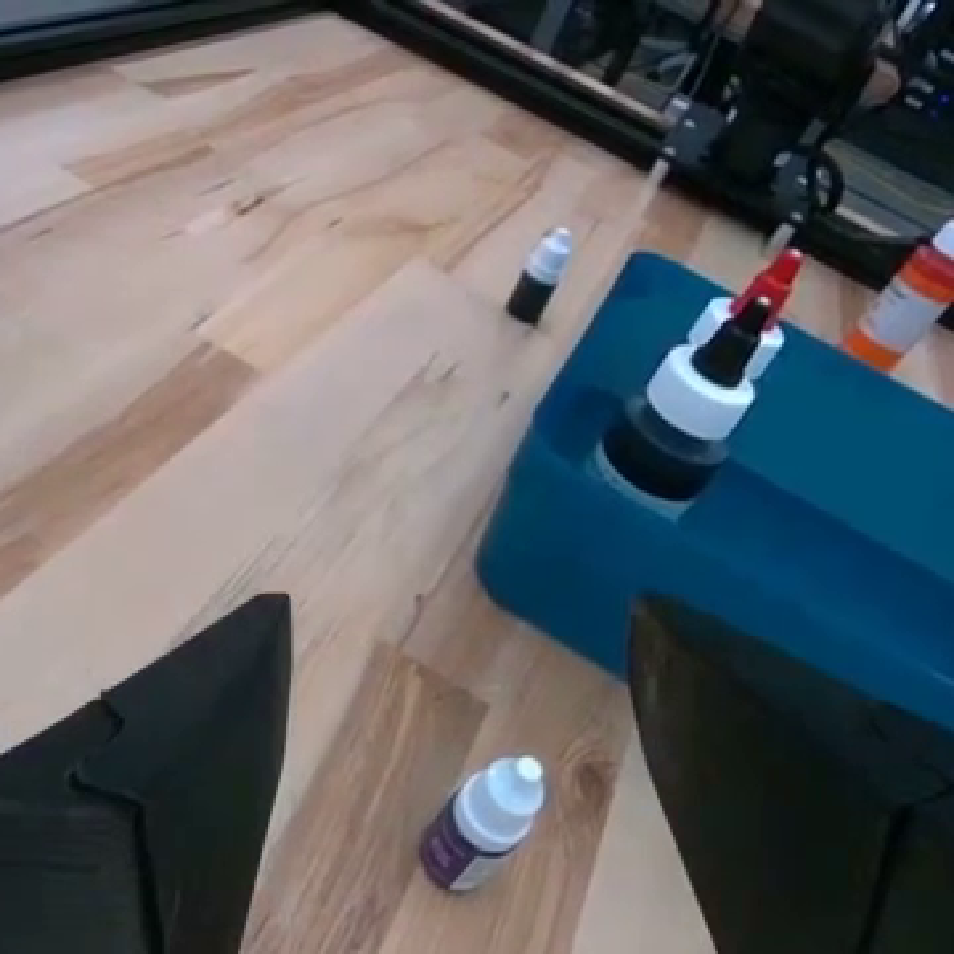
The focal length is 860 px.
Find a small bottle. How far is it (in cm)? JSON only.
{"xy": [483, 822], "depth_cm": 19.8}
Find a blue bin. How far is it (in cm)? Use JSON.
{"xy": [886, 541], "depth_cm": 40.1}
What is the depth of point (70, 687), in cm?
22.2
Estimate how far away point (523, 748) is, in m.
0.255
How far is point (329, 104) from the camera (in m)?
0.571
